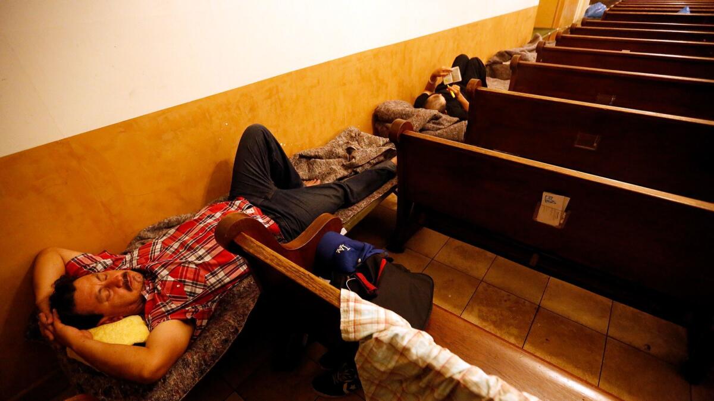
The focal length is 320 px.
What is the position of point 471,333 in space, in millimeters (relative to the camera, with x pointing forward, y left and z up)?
(965, -346, -402)

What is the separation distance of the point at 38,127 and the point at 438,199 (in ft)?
5.35

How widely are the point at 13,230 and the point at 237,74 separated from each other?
1.15 metres

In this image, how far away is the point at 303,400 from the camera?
50.4 inches

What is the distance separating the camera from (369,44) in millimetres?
2398

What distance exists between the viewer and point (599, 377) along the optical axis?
1299mm

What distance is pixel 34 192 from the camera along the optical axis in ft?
3.97

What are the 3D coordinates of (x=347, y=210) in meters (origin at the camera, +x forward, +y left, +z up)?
(1.79, 0.05, -0.05)

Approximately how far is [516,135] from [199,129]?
167cm

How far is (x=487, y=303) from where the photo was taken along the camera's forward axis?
1.62 metres

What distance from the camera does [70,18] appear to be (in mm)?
1169

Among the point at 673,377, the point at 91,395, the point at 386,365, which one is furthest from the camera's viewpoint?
the point at 673,377

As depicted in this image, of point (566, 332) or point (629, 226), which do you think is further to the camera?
point (566, 332)

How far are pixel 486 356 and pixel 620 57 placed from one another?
244 cm

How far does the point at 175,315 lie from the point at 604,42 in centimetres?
363

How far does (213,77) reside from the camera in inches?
64.2

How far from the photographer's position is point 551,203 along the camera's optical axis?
1.16m

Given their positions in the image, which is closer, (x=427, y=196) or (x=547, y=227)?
(x=547, y=227)

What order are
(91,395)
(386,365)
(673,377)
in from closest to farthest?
(386,365) < (91,395) < (673,377)

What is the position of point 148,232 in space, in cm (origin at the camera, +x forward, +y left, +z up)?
(154, 100, -16)

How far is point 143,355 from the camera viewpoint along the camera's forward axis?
998 millimetres

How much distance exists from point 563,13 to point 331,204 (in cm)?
751

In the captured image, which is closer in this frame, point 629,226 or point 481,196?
point 629,226
